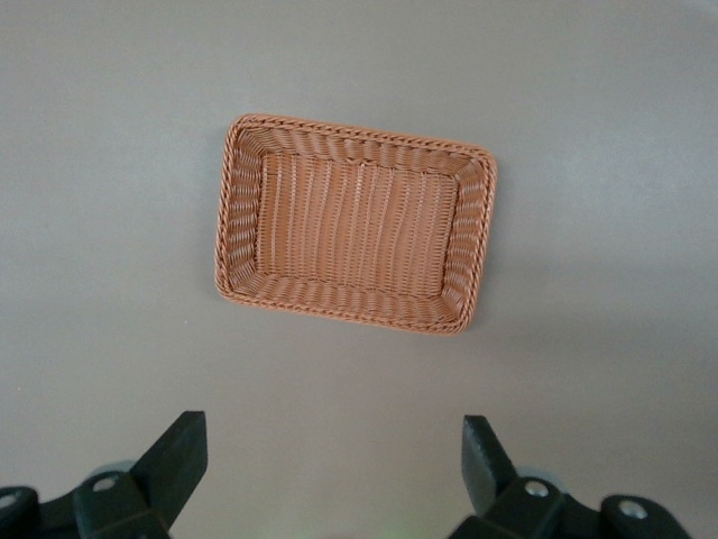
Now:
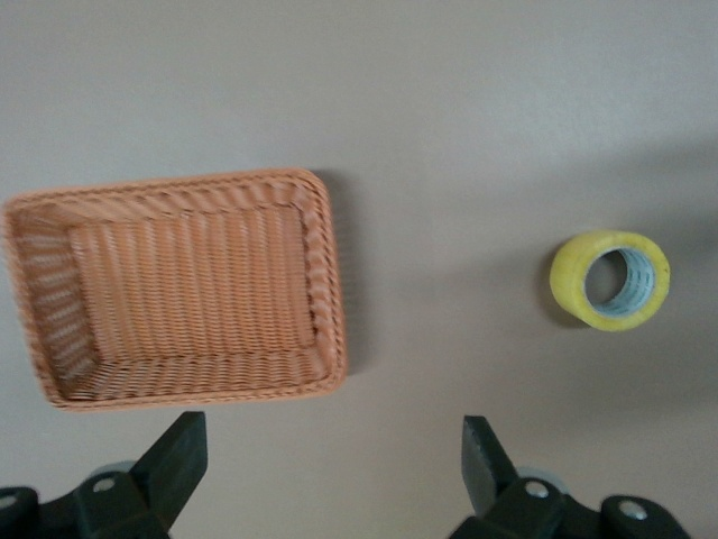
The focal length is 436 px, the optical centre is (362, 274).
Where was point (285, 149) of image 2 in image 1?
[457, 130]
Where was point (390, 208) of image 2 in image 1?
[529, 197]
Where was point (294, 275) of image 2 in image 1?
[436, 235]
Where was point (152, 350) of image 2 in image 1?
[300, 270]
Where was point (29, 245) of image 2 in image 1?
[238, 157]
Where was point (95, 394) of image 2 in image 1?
[253, 293]
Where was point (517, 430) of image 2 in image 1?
[583, 409]
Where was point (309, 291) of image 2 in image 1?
[447, 251]
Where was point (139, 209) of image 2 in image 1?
[330, 149]
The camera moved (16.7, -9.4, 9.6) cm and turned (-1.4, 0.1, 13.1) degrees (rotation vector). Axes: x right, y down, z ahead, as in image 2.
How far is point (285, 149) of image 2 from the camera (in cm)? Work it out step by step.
Same point in image 1: (457, 130)
Lens distortion: small
With the camera's turn undone = (457, 130) rotated by (1.4, -0.1, -13.1) degrees = (420, 100)
Parallax in x = 420 − 285 = 135 px
Pixels from centre = 420 − 362 = 58 px
Depth = (focal length × move right − pixels from centre × move ahead) ÷ parallax = (436 × 16.7 − 58 × 9.6) ÷ 135 = (7281.2 − 556.8) ÷ 135 = 6724.4 ÷ 135 = 49.8 cm
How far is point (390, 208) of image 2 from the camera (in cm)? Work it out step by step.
Same point in image 1: (529, 197)
Lens distortion: small
With the camera's turn undone = (529, 197) rotated by (1.4, -0.1, -13.1) degrees = (506, 150)
Parallax in x = 506 − 390 = 116 px
Pixels from centre = 506 − 362 = 144 px
Depth = (focal length × move right − pixels from centre × move ahead) ÷ parallax = (436 × 16.7 − 144 × 9.6) ÷ 116 = (7281.2 − 1382.4) ÷ 116 = 5898.8 ÷ 116 = 50.9 cm
